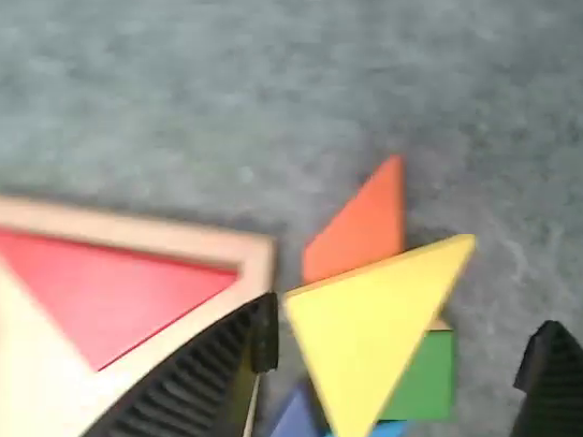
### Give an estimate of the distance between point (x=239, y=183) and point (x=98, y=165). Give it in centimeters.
I get 5.3 cm.

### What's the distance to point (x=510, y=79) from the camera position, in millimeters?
About 172 mm from the camera.

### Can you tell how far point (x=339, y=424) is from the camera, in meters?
0.177 m or so.

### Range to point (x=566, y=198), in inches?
7.0 in from the camera.

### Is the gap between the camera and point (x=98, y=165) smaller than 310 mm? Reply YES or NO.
YES

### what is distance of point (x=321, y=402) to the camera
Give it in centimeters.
Depth: 19.3 cm.

